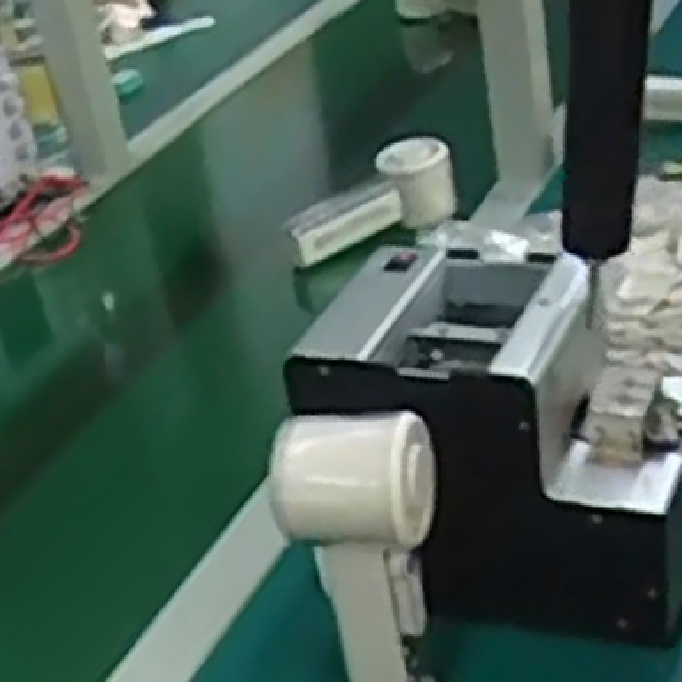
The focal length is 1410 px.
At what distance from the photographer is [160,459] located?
171.1cm

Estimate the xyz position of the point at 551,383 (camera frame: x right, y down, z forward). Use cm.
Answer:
(9.9, 2.0, 66.1)

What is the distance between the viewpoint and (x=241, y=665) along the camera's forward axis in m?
0.660

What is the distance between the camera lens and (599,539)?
2.152ft

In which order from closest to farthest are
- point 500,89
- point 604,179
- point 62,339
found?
point 604,179 → point 500,89 → point 62,339

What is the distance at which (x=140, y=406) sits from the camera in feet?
5.420

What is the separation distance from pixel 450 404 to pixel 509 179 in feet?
1.838

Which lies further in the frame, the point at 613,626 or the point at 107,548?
the point at 107,548

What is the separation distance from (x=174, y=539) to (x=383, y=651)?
1.171m

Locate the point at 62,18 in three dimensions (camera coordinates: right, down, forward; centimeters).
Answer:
(-26.3, -30.4, 133.2)

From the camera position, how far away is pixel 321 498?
593 millimetres

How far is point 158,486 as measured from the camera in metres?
1.729

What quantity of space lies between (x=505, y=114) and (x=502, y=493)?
575mm

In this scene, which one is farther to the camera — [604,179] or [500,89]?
[500,89]

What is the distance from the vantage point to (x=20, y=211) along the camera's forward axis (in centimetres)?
131.0

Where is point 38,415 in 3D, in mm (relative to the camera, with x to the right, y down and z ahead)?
(-327, 80, 1510)

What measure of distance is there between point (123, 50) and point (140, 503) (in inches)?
22.95

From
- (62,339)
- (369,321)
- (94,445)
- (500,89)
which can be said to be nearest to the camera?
(369,321)

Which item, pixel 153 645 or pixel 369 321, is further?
pixel 369 321

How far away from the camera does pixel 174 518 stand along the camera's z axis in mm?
1754

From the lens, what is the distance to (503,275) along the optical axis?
74.5cm

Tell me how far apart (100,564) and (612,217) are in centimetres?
121.6

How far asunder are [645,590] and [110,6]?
138.8 cm
